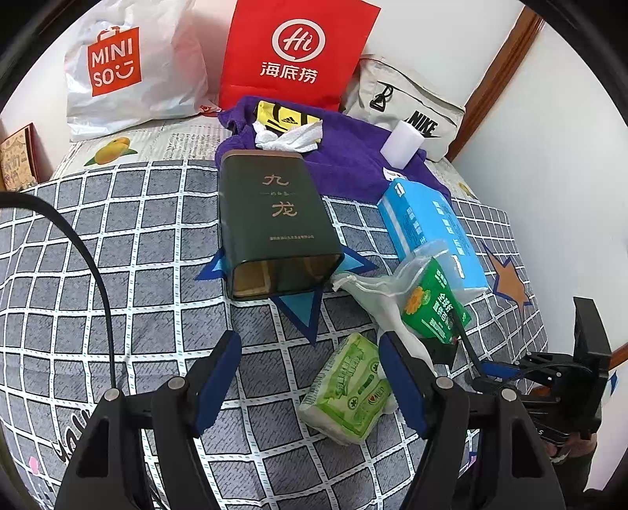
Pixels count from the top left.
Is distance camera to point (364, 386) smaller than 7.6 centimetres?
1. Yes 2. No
2

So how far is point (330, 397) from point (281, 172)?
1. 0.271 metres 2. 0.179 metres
2

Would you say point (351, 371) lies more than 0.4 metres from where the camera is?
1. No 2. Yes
1

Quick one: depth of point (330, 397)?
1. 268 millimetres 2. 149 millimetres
2

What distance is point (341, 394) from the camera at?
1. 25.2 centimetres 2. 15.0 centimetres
2

